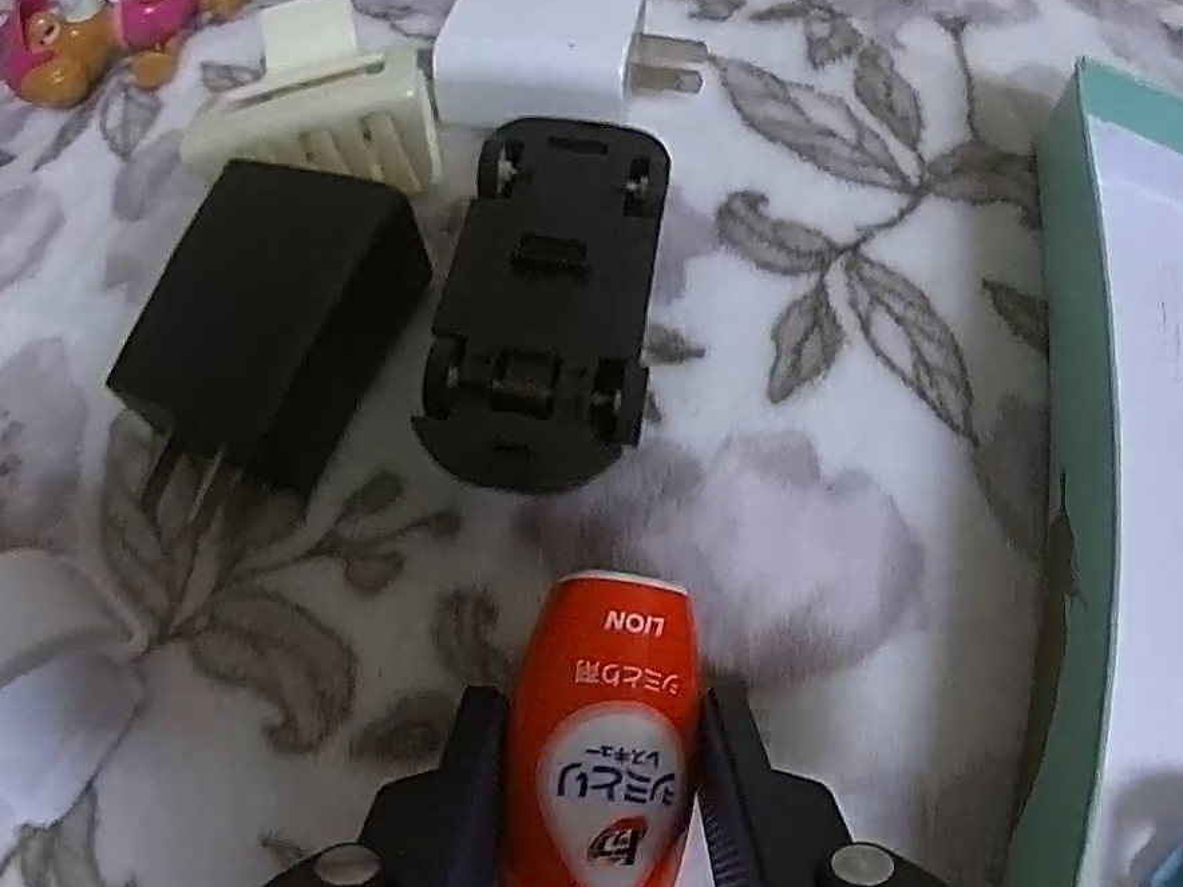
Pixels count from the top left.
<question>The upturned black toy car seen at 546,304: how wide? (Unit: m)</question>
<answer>approximately 0.034 meters</answer>
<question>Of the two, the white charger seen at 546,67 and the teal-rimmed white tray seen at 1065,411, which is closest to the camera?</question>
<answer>the teal-rimmed white tray</answer>
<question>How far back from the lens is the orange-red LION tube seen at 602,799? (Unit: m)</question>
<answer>approximately 0.101 meters</answer>
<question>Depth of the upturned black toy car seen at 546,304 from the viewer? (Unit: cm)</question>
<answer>approximately 13.0 centimeters</answer>
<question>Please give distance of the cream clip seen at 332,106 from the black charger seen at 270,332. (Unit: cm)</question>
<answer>approximately 5.2 centimeters</answer>
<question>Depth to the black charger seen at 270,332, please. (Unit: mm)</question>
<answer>approximately 124 millimeters</answer>
